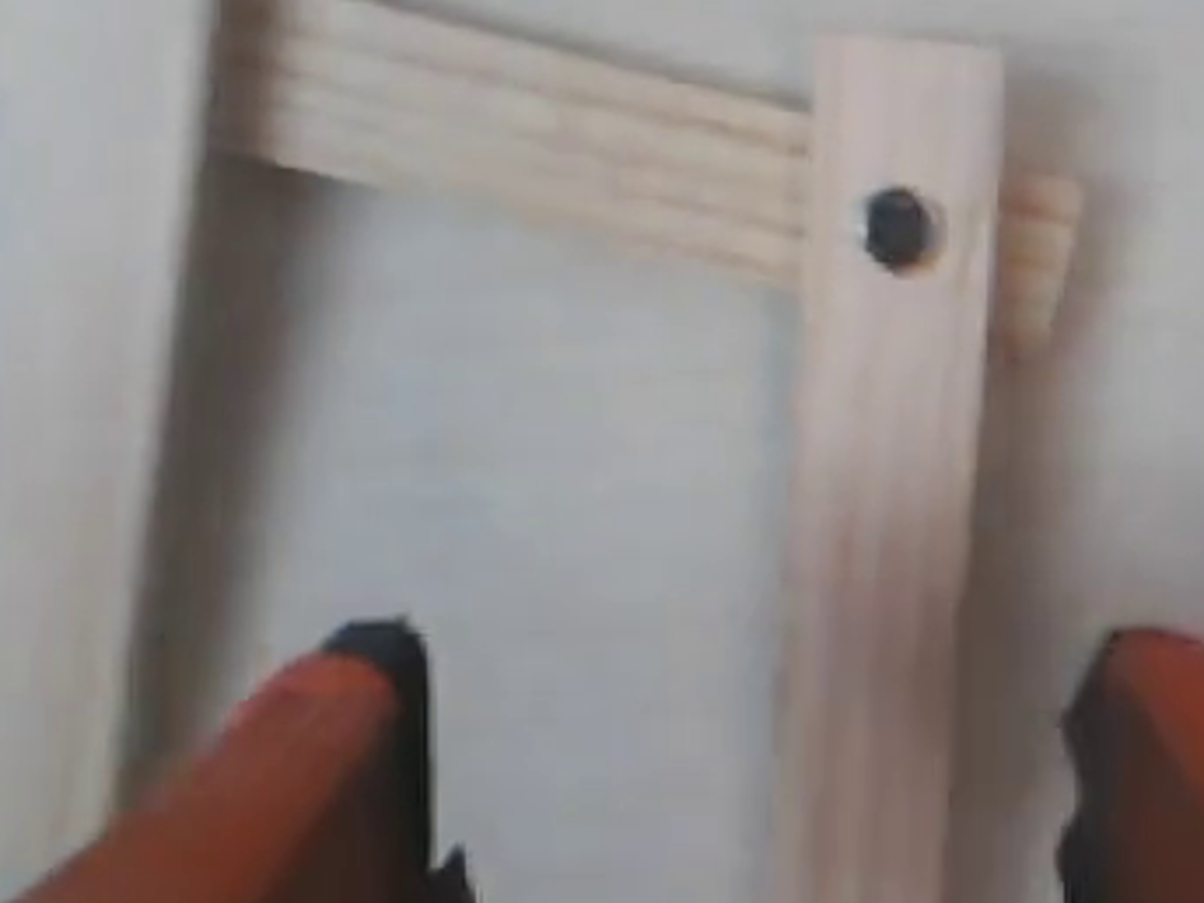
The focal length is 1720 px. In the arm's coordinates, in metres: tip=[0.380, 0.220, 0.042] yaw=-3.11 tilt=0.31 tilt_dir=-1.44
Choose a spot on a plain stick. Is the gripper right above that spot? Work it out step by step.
Plain stick: pixel (85, 330)
Where the gripper would land: (777, 594)
Error right in the picture: about -0.067 m
Error up in the picture: about 0.024 m
Picture right, in the arm's axes = (cos(yaw), sin(yaw)) = (cos(-3.11), sin(-3.11)) = (-1.000, -0.032)
Picture up, in the arm's axes = (-sin(yaw), cos(yaw)) = (0.032, -1.000)
Move = error right * picture right + error up * picture up = -0.067 * (-1.000, -0.032) + 0.024 * (0.032, -1.000) = (0.068, -0.022) m
New position = tip + move = (0.380, 0.220) + (0.068, -0.022) = (0.448, 0.198) m
Length of the move = sqrt(0.068^2 + (-0.022)^2) = 0.071 m
Lined up (within 0.02 m)? 0.071 >= 0.02, so no
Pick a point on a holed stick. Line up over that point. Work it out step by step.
Holed stick: pixel (887, 579)
Where the gripper would land: (777, 594)
Error right in the picture: about 0.011 m
Error up in the picture: about 0.002 m
Picture right, in the arm's axes = (cos(yaw), sin(yaw)) = (cos(-3.11), sin(-3.11)) = (-1.000, -0.032)
Picture up, in the arm's axes = (-sin(yaw), cos(yaw)) = (0.032, -1.000)
Move = error right * picture right + error up * picture up = 0.011 * (-1.000, -0.032) + 0.002 * (0.032, -1.000) = (-0.011, -0.002) m
New position = tip + move = (0.380, 0.220) + (-0.011, -0.002) = (0.369, 0.218) m
Length of the move = sqrt((-0.011)^2 + (-0.002)^2) = 0.011 m
Lined up before the move (within 0.02 m)? 0.011 < 0.02, so yes
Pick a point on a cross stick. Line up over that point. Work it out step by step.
Cross stick: pixel (540, 131)
Where the gripper would land: (777, 594)
Error right in the picture: about -0.025 m
Error up in the picture: about 0.045 m
Picture right, in the arm's axes = (cos(yaw), sin(yaw)) = (cos(-3.11), sin(-3.11)) = (-1.000, -0.032)
Picture up, in the arm's axes = (-sin(yaw), cos(yaw)) = (0.032, -1.000)
Move = error right * picture right + error up * picture up = -0.025 * (-1.000, -0.032) + 0.045 * (0.032, -1.000) = (0.026, -0.044) m
New position = tip + move = (0.380, 0.220) + (0.026, -0.044) = (0.406, 0.176) m
Length of the move = sqrt(0.026^2 + (-0.044)^2) = 0.051 m
Lined up before the move (within 0.02 m)? 0.051 >= 0.02, so no
